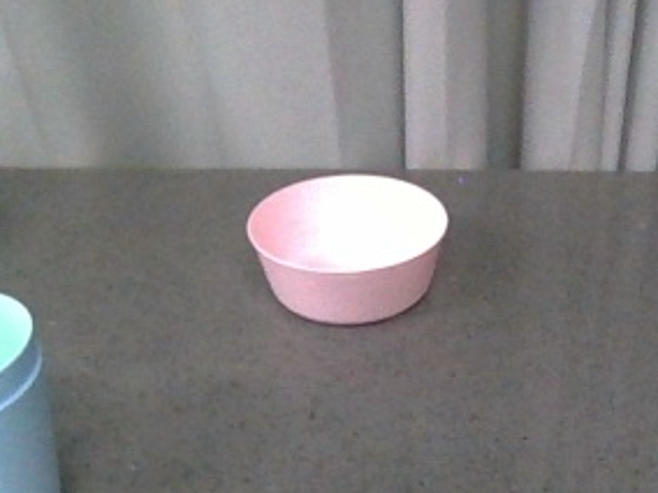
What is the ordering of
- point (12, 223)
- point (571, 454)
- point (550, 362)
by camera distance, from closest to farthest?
point (571, 454) → point (550, 362) → point (12, 223)

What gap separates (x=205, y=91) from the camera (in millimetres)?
742

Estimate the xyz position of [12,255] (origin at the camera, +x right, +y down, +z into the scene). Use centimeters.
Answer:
(-20.9, 0.7, 64.2)

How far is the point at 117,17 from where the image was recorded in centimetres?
72.3

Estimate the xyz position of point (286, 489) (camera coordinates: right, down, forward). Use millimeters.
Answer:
(-20, 114, 428)

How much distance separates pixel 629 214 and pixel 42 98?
45.0cm

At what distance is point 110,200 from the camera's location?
70.7 cm

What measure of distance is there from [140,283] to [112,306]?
2.9 cm

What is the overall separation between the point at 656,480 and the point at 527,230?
0.835 feet

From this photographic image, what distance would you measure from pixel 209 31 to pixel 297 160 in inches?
4.68

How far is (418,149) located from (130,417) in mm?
341

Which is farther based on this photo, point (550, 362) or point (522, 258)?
point (522, 258)

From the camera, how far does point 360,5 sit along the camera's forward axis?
677 mm

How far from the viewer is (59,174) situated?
29.61 inches

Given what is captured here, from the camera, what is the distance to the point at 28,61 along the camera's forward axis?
0.72m

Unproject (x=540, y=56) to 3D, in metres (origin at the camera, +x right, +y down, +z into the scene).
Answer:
(0.155, -0.138, 0.671)

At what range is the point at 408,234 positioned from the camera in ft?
1.93

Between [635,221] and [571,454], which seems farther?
[635,221]

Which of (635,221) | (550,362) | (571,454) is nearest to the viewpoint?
(571,454)

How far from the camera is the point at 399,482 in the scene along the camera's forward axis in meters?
0.43

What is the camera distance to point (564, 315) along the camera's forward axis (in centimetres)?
54.0
